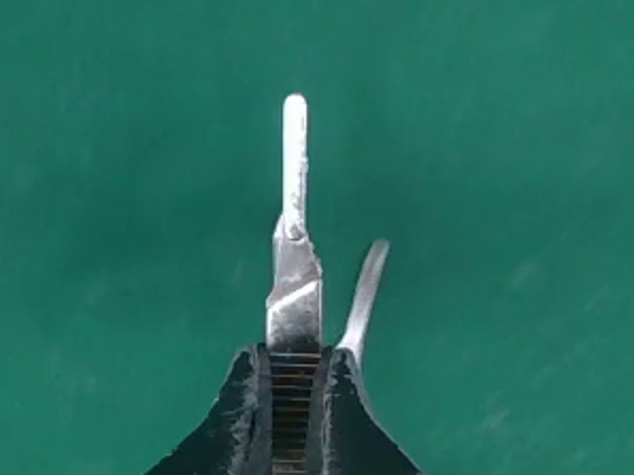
Would you say the point at (475, 152) or the point at (407, 463) is farther from the camera? Answer in a sentence.
Answer:
The point at (475, 152) is the farther one.
Estimate the distance between the camera and the point at (18, 139). Tell me briefly.
Answer:
17.2 cm or so.
How far into the scene is the point at (618, 207), counting from the camera? Tell me briefly.
Answer:
Somewhere near 16.8 cm.
